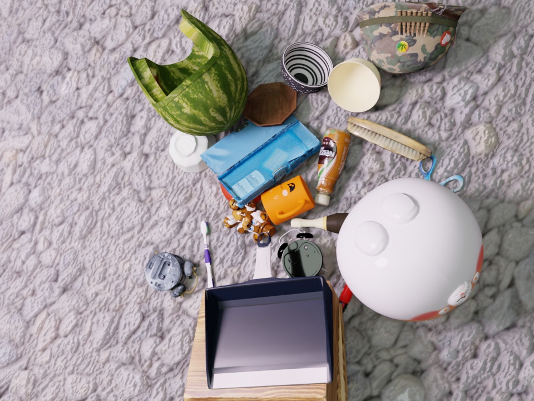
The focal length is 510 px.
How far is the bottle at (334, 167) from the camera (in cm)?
112.1
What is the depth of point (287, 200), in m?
1.068
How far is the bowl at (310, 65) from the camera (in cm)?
115.4
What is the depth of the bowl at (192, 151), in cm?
120.6
